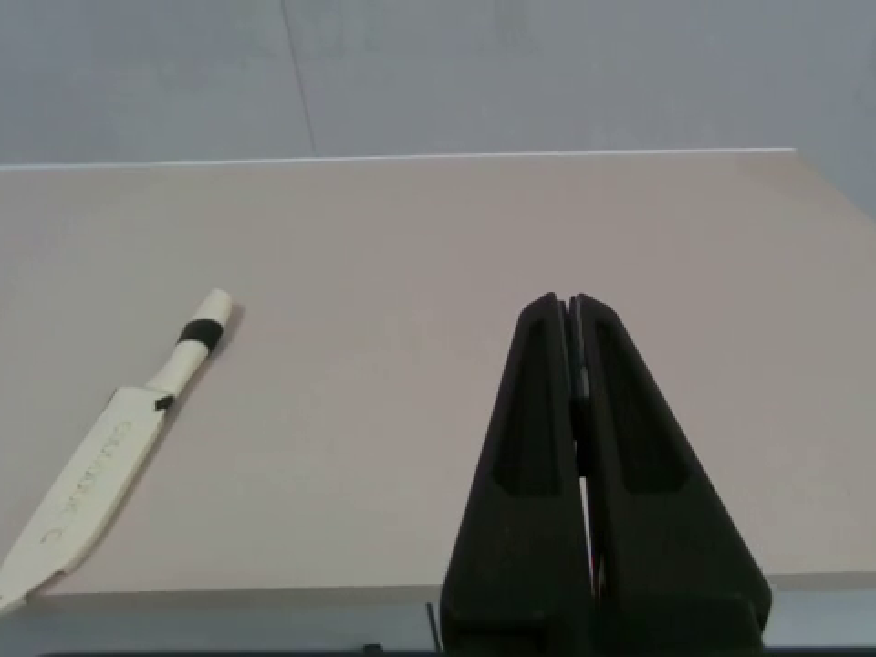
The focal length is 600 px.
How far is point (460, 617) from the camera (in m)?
0.063
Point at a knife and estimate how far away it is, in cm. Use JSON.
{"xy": [110, 448], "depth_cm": 38.1}
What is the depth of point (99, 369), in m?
0.445
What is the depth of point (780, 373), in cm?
43.8
